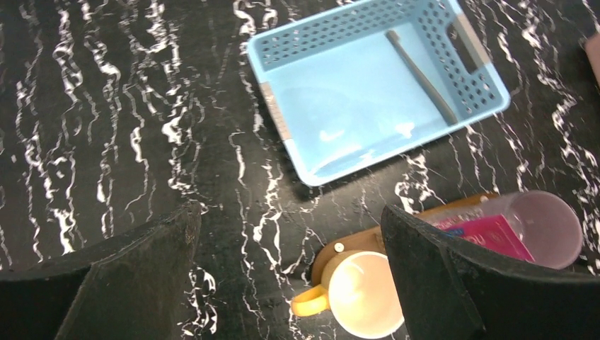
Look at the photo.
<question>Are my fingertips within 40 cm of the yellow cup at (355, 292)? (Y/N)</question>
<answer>Y.</answer>
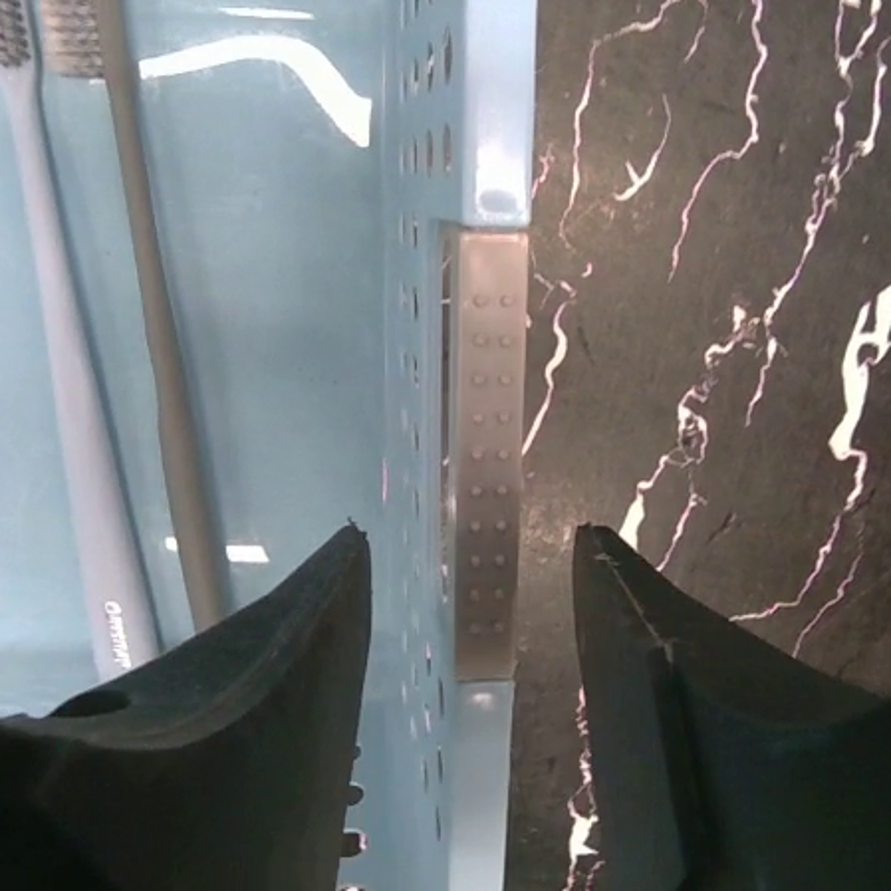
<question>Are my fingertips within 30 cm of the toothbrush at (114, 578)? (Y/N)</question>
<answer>Y.</answer>
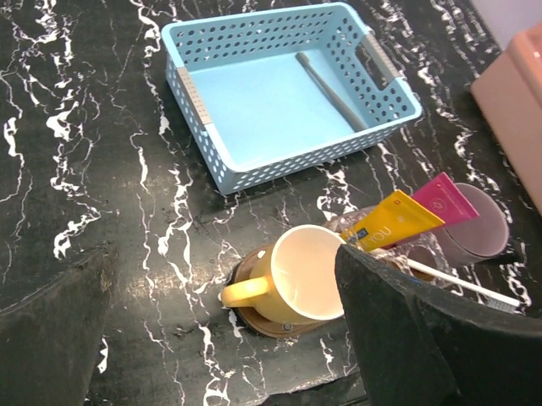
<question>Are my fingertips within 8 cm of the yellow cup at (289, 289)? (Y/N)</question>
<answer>N.</answer>
